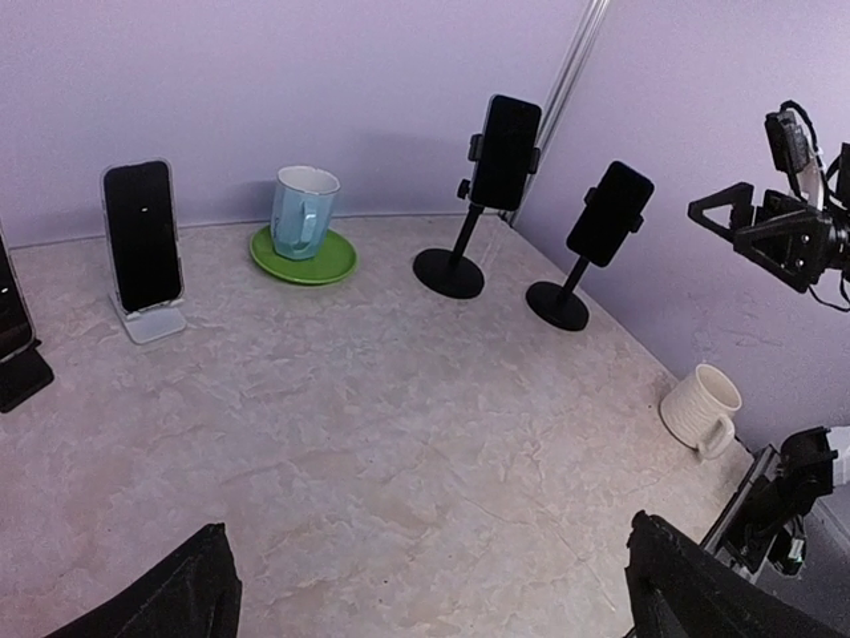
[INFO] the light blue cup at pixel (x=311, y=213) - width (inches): 3
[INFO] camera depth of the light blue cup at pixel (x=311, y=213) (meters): 0.55
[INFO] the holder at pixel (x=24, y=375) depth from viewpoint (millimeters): 331
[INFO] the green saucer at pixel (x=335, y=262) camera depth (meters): 0.64
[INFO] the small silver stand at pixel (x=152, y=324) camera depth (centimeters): 45
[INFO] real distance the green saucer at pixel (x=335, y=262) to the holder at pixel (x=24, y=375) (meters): 0.43
